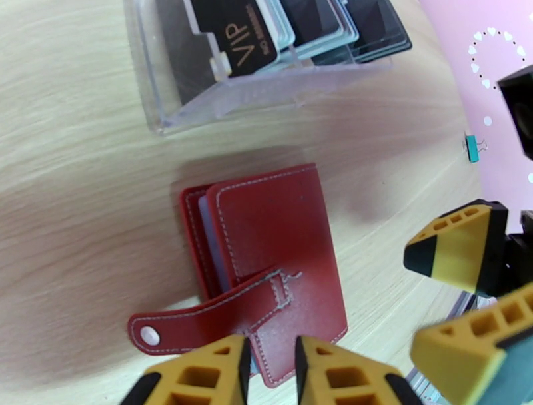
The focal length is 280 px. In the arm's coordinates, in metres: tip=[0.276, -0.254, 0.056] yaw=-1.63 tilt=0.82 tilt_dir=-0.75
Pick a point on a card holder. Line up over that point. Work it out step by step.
Card holder: at (273, 246)
Where the gripper would land: (236, 327)
Gap right in the image: about 0.020 m
Gap up in the image: about 0.035 m
Image right, in the arm's axes = (cos(yaw), sin(yaw)) = (cos(-1.63), sin(-1.63)) = (-0.059, -0.998)
Image up, in the arm's axes = (-sin(yaw), cos(yaw)) = (0.998, -0.059)
Move = gap right * image right + gap up * image up = 0.020 * (-0.059, -0.998) + 0.035 * (0.998, -0.059) = (0.034, -0.022) m
Goal = tip + move = (0.276, -0.254) + (0.034, -0.022) = (0.310, -0.276) m
Length of the move = sqrt(0.034^2 + (-0.022)^2) = 0.040 m
Lined up already (within 0.02 m)? 0.040 >= 0.02, so no
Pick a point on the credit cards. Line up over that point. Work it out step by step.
Credit cards: at (293, 30)
Where the gripper would land: (236, 327)
Gap right in the image: about 0.004 m
Gap up in the image: about 0.125 m
Image right, in the arm's axes = (cos(yaw), sin(yaw)) = (cos(-1.63), sin(-1.63)) = (-0.059, -0.998)
Image up, in the arm's axes = (-sin(yaw), cos(yaw)) = (0.998, -0.059)
Move = gap right * image right + gap up * image up = 0.004 * (-0.059, -0.998) + 0.125 * (0.998, -0.059) = (0.125, -0.011) m
Goal = tip + move = (0.276, -0.254) + (0.125, -0.011) = (0.401, -0.265) m
Length of the move = sqrt(0.125^2 + (-0.011)^2) = 0.125 m
Lined up already (within 0.02 m)? 0.125 >= 0.02, so no
